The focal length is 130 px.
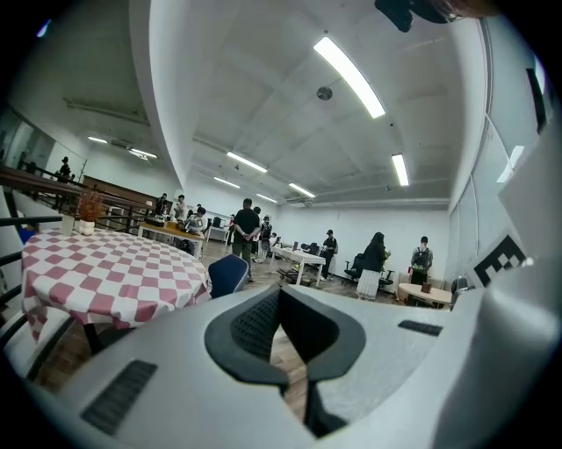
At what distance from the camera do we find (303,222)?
6419 mm

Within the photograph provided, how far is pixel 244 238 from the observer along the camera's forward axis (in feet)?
7.936

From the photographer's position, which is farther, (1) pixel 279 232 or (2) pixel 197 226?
(1) pixel 279 232

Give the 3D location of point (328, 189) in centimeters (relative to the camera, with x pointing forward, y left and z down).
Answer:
(547.7, -216.8, -141.0)

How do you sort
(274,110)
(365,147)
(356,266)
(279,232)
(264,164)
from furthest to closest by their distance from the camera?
(279,232), (264,164), (356,266), (365,147), (274,110)

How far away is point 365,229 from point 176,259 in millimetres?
5061

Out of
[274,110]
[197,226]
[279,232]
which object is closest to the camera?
[197,226]

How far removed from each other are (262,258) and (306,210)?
3300mm

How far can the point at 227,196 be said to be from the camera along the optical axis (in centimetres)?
591.0

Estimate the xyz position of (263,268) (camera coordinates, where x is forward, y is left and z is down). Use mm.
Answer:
(3834, 451, 1401)

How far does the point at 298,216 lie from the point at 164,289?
21.468 feet

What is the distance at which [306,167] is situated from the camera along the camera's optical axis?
4461 millimetres

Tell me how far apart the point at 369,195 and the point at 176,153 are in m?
5.824

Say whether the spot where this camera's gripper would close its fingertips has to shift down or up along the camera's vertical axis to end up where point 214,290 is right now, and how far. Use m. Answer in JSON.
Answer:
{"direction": "down", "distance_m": 0.508}

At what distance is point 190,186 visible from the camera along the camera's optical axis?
17.283 ft

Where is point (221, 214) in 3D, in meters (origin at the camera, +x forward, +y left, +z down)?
(5.808, 2.624, -0.358)

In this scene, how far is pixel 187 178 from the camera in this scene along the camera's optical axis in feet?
17.059

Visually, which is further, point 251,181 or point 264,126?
point 251,181

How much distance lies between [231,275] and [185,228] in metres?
1.495

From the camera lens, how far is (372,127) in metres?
2.219

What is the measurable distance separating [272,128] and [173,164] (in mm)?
2741

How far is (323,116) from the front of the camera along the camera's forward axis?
7.816 ft

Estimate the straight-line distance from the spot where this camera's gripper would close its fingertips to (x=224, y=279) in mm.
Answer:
976

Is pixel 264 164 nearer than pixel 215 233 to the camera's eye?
Yes

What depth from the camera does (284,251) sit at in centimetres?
328.8

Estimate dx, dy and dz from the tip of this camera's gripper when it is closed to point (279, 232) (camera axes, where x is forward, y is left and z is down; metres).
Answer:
(7.142, -0.032, 0.534)

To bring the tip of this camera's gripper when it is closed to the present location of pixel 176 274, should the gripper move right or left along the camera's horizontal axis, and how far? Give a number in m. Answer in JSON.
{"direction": "left", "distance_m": 0.493}
